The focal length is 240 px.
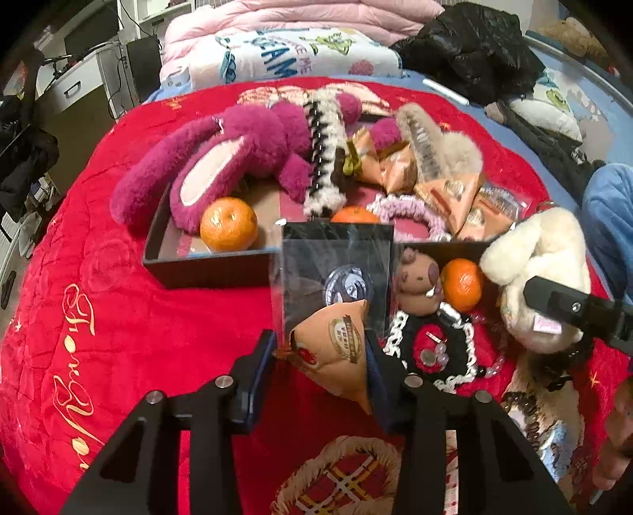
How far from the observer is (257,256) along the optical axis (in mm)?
134

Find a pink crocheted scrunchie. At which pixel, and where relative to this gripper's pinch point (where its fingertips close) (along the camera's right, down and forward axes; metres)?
[400,210], offset (0.070, -0.087, 0.062)

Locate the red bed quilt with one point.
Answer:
[99,317]

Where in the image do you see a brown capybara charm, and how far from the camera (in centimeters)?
(417, 277), 13.3 centimeters

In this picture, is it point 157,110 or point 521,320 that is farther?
point 157,110

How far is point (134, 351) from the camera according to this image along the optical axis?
0.410ft

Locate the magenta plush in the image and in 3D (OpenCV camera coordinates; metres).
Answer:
[237,159], at (-0.059, -0.084, 0.159)

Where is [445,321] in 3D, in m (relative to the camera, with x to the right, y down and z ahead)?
(0.090, 0.035, 0.150)

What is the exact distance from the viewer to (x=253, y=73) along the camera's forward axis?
428mm

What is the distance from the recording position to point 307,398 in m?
0.123

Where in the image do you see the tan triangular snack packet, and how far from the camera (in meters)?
(336,349), 0.093 meters

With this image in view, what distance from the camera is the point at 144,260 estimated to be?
0.405ft

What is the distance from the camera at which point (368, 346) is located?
0.098 metres

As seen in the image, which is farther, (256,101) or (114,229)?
(256,101)

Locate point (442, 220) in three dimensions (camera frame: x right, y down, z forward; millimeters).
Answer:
(103, -42, 176)

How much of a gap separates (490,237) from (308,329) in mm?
157

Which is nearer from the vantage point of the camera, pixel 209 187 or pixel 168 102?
pixel 209 187

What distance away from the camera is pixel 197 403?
6.3cm

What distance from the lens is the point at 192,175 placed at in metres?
0.154

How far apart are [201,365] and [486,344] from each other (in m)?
0.200

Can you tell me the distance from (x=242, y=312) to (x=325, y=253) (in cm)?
6.8

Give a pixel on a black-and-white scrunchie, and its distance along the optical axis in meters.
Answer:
[431,349], 0.144 meters

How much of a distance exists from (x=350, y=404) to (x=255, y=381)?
0.068 m
